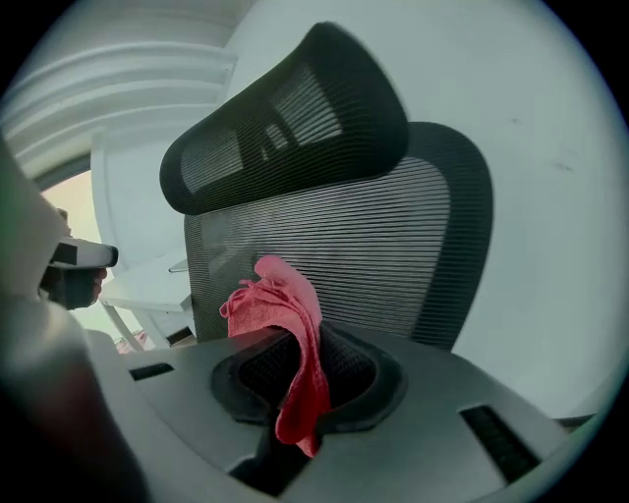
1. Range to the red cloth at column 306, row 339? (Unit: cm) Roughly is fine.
10 cm
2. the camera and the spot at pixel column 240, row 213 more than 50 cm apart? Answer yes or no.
no
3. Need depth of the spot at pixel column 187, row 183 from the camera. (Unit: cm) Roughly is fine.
19 cm
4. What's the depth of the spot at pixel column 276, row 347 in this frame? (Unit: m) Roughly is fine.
0.07 m
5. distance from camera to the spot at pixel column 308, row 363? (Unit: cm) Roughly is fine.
9 cm
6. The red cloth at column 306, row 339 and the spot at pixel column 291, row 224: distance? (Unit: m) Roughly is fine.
0.12 m
